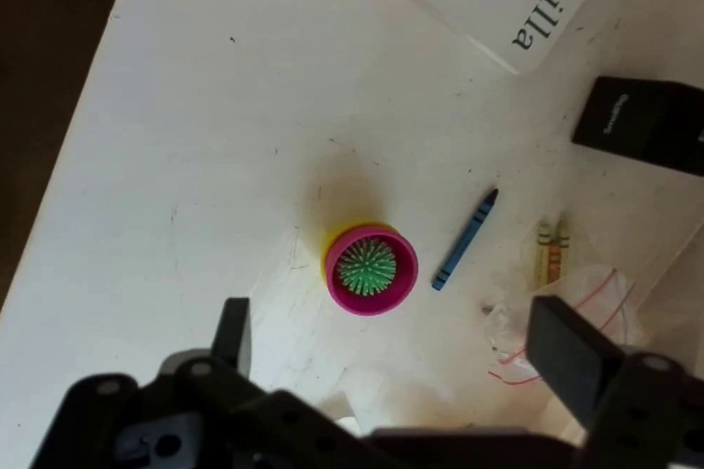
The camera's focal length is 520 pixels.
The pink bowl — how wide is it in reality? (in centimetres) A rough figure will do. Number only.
6
